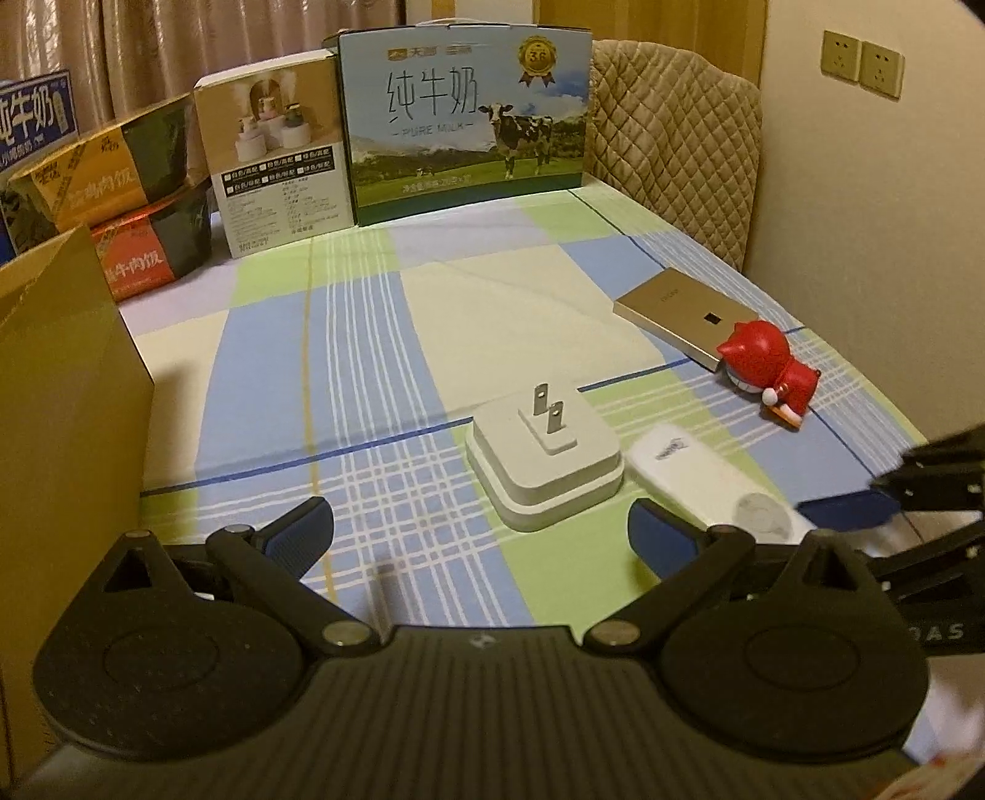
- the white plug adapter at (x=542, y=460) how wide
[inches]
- 2.5 in.
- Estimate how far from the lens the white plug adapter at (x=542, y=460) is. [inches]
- 7.6 in.
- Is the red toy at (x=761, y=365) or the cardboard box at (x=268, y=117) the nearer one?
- The red toy.
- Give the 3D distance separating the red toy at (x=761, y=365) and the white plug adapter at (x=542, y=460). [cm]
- 14.9 cm.
